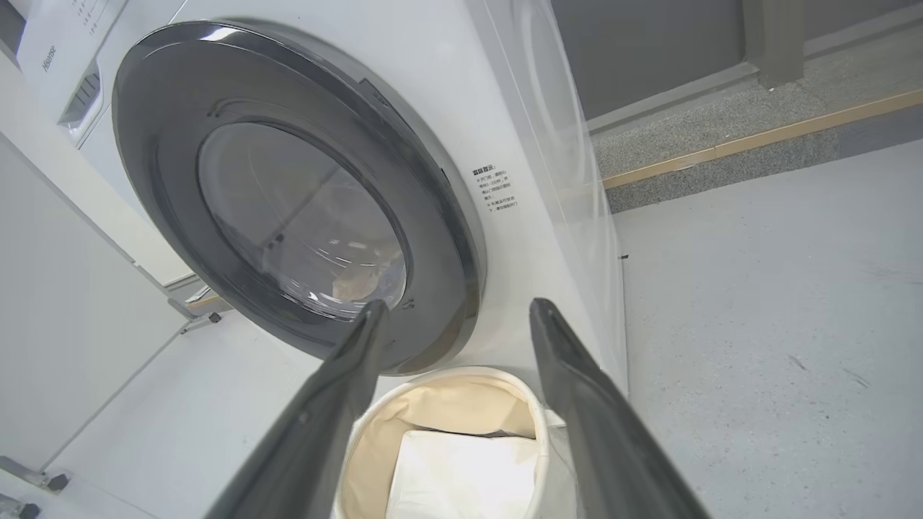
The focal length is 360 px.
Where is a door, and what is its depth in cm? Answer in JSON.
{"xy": [159, 180], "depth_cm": 41.2}
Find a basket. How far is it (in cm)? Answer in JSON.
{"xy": [375, 440], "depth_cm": 54.8}
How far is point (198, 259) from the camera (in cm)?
52.4
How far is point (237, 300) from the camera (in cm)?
56.0
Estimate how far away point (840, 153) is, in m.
0.772
